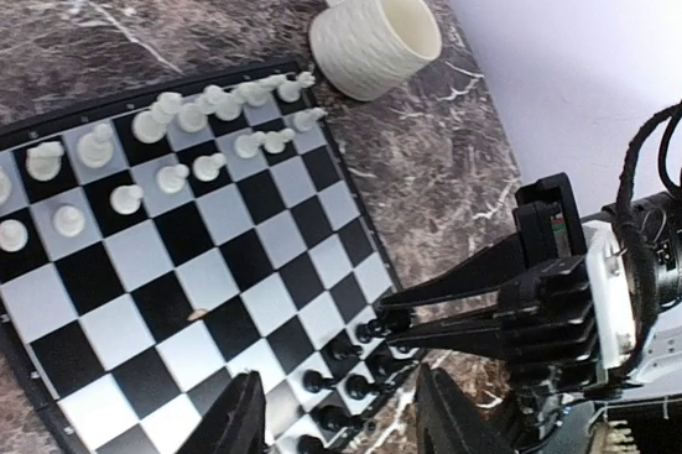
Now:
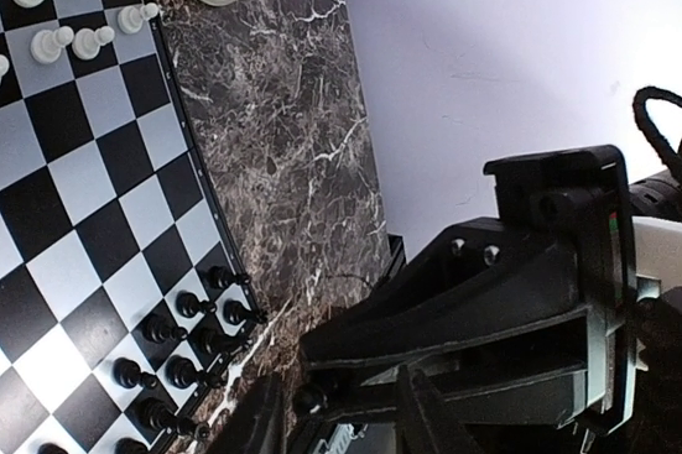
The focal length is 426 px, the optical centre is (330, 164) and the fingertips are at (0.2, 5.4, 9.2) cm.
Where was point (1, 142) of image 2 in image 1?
[221, 212]
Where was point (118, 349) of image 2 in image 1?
[307, 362]
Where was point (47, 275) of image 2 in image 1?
[255, 303]
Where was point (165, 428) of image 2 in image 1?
[343, 428]
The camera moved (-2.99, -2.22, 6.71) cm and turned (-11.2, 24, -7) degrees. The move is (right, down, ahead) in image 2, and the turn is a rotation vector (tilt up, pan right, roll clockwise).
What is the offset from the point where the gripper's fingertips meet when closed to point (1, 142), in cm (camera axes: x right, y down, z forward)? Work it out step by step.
Match in image 1: (221, 212)
Lens distortion: too large to triangulate
Depth ~ 14.1 cm
Right of the camera ~ -13.8 cm
Down from the camera ~ -0.9 cm
Offset = (right, down, depth) - fingertips = (-13.8, -0.9, 14.1) - (0.2, 5.4, 9.2) = (-14.0, -6.3, 4.9) cm
Between the fingers? no
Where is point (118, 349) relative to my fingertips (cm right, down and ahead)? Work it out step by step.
Match in image 1: (307, 362)
Lens distortion: too large to triangulate
Depth ~ 18.5 cm
Right of the camera ~ -10.9 cm
Down from the camera ~ 9.4 cm
Offset = (right, down, depth) - fingertips = (-10.9, 9.4, 18.5) - (0.2, 5.4, 9.2) = (-11.1, 4.0, 9.3) cm
Between the fingers? no
